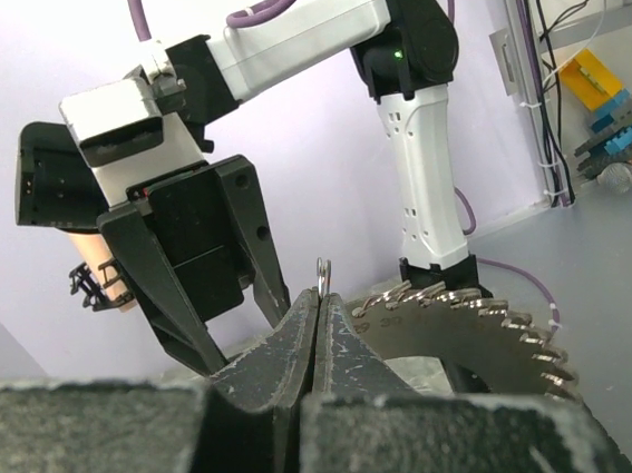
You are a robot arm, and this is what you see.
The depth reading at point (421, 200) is 51 cm.
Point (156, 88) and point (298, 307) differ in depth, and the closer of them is point (298, 307).
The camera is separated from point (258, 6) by 39 cm.
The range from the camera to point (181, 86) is 25 cm.
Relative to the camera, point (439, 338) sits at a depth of 17 cm.
